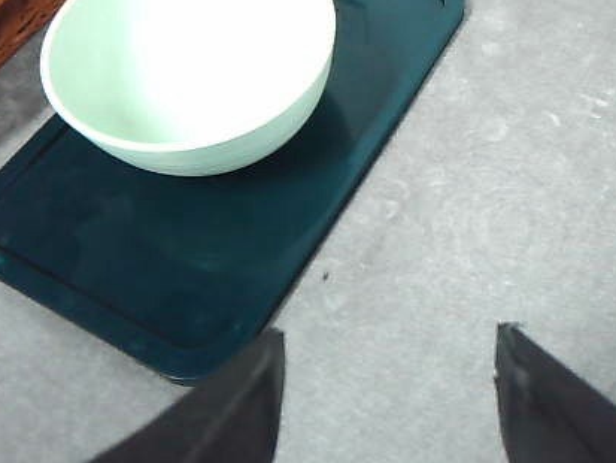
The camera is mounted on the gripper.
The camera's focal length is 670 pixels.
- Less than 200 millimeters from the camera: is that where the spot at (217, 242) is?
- no
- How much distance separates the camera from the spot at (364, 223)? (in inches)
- It's about 12.8 inches away.
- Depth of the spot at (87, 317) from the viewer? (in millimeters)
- Approximately 312 millimeters.
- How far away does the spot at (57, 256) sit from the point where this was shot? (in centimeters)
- Estimated at 33.4 centimeters.
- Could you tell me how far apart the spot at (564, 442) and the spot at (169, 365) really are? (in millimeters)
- My estimate is 230 millimeters.
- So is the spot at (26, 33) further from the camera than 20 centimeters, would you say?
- yes
